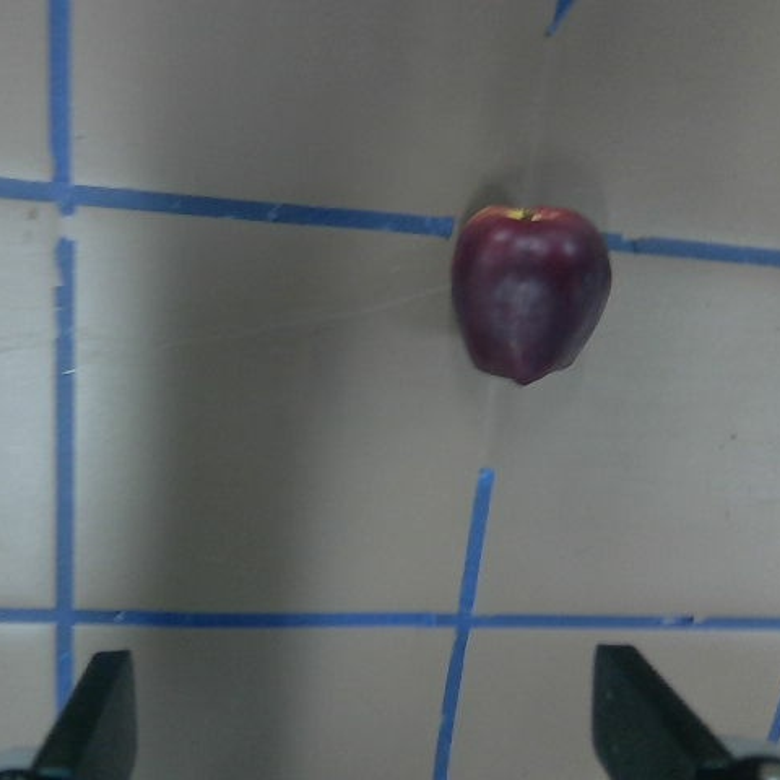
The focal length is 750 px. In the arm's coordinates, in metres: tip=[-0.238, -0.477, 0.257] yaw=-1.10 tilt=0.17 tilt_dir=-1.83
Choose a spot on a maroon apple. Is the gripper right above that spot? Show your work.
Maroon apple: at (532, 267)
Where the gripper would land: (264, 391)
Offset right in the picture ≈ 0.121 m
Offset up in the picture ≈ 0.068 m
Picture right, in the arm's axes = (cos(yaw), sin(yaw)) = (cos(-1.10), sin(-1.10)) = (0.454, -0.891)
Picture up, in the arm's axes = (-sin(yaw), cos(yaw)) = (0.891, 0.454)
Move = offset right · picture right + offset up · picture up = 0.121 · (0.454, -0.891) + 0.068 · (0.891, 0.454) = (0.116, -0.077) m
New position = tip + move = (-0.238, -0.477) + (0.116, -0.077) = (-0.122, -0.554) m
Distance to move = √(0.116² + (-0.077)²) = 0.139 m
Lined up (within 0.02 m)? 0.139 ≥ 0.02, so no
